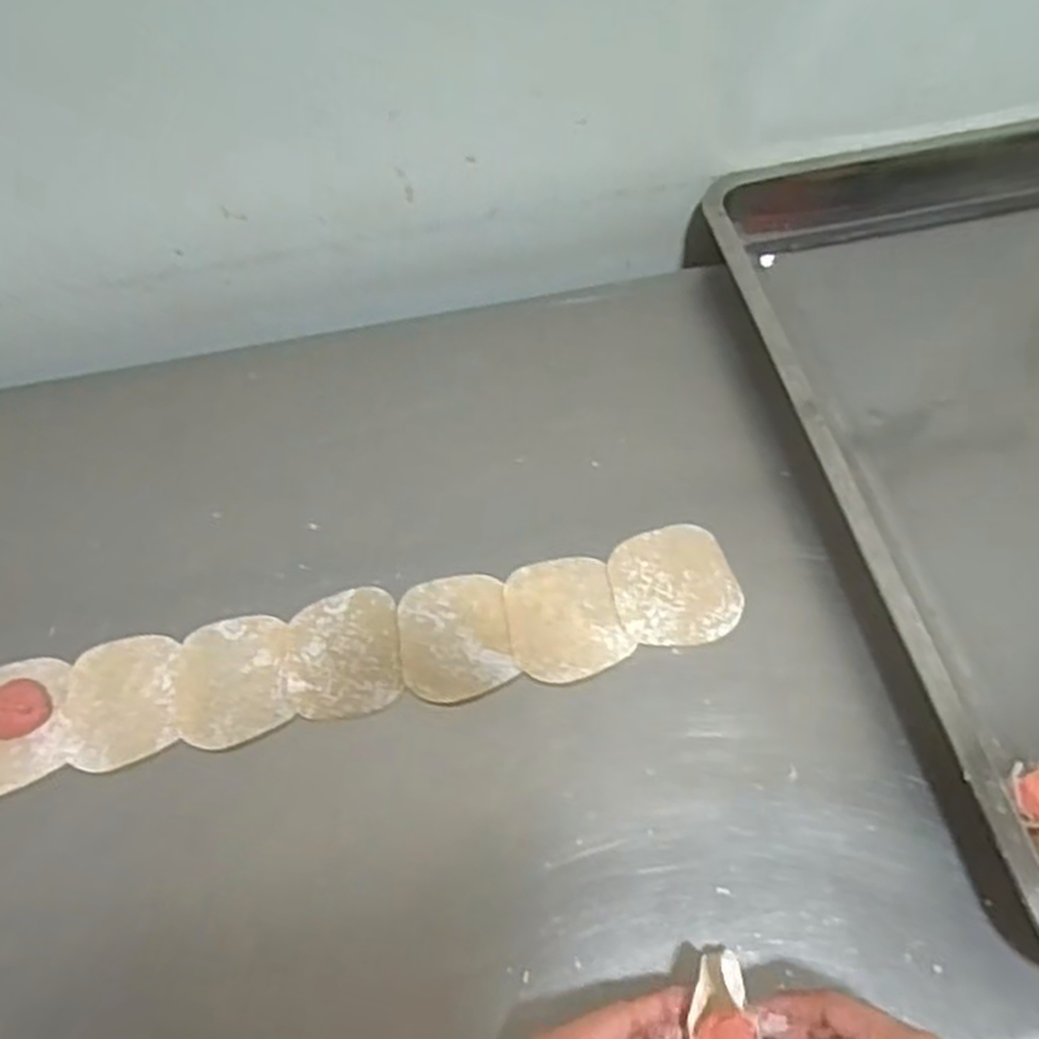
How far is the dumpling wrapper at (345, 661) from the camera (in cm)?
55.1
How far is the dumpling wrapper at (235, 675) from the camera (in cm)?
54.6
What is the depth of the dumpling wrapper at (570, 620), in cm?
55.5
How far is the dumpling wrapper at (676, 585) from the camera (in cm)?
56.2
